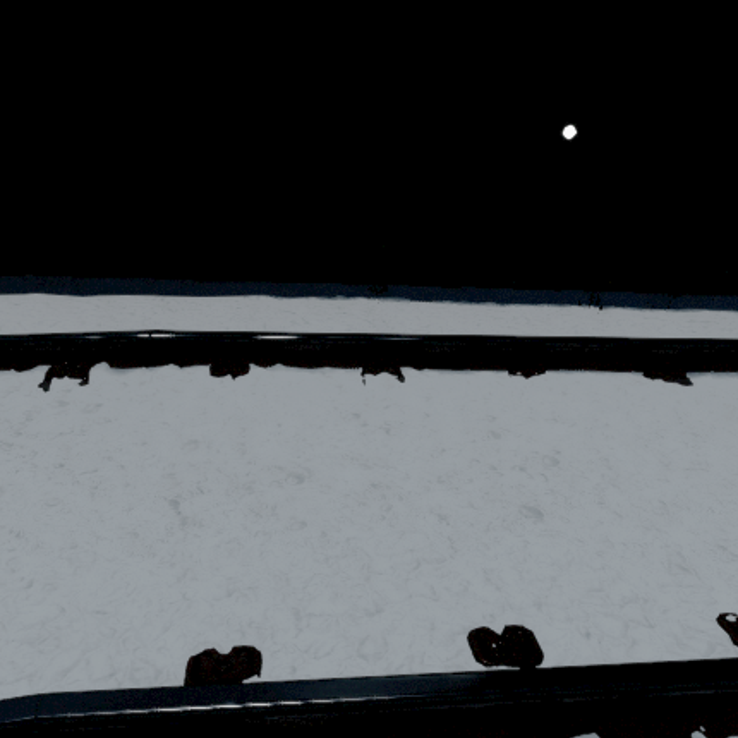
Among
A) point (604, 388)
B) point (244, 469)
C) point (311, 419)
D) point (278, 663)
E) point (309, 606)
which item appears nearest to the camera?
point (278, 663)

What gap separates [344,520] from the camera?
216cm

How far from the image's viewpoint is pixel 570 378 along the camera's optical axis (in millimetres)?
3405

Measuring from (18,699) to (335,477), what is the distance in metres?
1.36

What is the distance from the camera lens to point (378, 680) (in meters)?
1.40

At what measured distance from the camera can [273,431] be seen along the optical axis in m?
2.63

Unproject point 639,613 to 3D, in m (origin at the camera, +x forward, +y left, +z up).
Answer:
(1.93, -0.89, -0.82)

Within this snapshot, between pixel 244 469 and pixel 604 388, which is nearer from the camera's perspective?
pixel 244 469

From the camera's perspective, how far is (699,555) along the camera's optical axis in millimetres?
2201

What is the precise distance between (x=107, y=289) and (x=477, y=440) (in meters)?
3.47

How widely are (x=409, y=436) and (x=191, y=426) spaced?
1.06 meters

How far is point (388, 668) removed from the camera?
5.26ft

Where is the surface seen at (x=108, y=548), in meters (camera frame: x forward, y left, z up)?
(1.87, 0.92, -0.64)

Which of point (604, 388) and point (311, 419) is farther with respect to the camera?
point (604, 388)

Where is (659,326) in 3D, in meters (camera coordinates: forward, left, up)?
(4.36, -2.18, 0.31)

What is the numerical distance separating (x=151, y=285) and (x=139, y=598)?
3.51 metres

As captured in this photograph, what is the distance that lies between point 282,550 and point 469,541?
2.32ft

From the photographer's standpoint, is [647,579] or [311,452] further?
[311,452]

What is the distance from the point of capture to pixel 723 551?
2228 mm

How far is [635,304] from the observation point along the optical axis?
202 inches

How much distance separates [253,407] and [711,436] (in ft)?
7.81

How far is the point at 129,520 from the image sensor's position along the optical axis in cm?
201

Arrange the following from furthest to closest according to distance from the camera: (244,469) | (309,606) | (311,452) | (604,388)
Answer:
(604,388) → (311,452) → (244,469) → (309,606)
